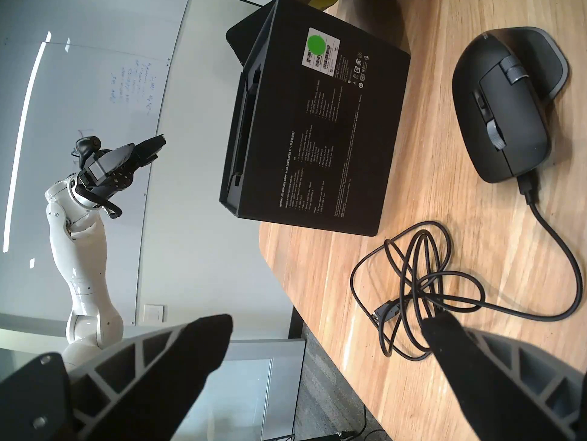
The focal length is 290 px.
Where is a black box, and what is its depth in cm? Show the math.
Location: (318, 136)
Opposite edges: (295, 225), (334, 18)
Apparent size = sqrt((334 - 295)^2 + (225 - 18)^2) = 211 px
Actual size ≈ 20.7 cm
Distance = focal length * actual size / apparent size = 290 * 20.7 / 211 = 28.5 cm
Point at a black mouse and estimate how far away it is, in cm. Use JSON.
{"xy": [500, 115], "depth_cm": 16.7}
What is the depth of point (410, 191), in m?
0.288
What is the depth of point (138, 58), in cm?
167.1
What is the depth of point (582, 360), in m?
0.138
